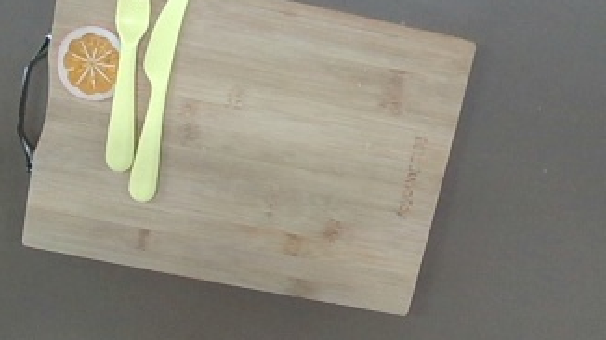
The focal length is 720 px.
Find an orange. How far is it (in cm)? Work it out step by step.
Position in the image: (86, 58)
Edge pixels: (89, 26), (89, 99)
Apparent size = 99 - 26 = 73 px
Real size ≈ 5.6 cm
Depth = focal length × real size / apparent size = 720 × 5.6 / 73 = 55.2 cm
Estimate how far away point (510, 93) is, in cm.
59.4
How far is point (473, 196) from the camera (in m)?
0.61
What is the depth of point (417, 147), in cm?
58.6
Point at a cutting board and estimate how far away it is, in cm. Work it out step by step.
Position in the image: (309, 127)
Edge pixels: (47, 100), (441, 179)
Apparent size = √((441 - 47)² + (179 - 100)²) = 402 px
Real size ≈ 32.2 cm
Depth = focal length × real size / apparent size = 720 × 32.2 / 402 = 57.7 cm
